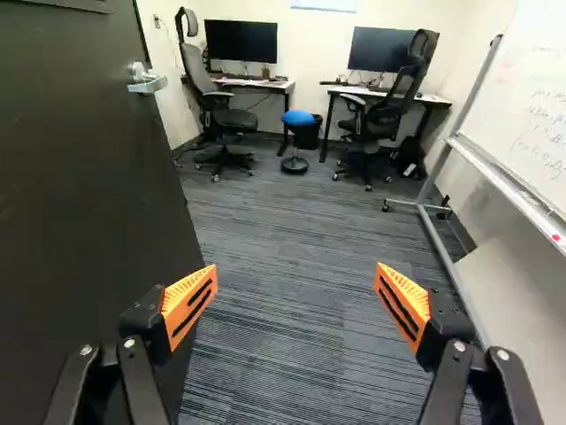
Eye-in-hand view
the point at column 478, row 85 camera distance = 4.1 feet
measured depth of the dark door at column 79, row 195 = 1.3 feet
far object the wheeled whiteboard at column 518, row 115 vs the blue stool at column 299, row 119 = The blue stool
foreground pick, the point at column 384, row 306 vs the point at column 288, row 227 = The point at column 384, row 306
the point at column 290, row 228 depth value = 5.4 feet
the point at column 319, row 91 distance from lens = 8.6 feet
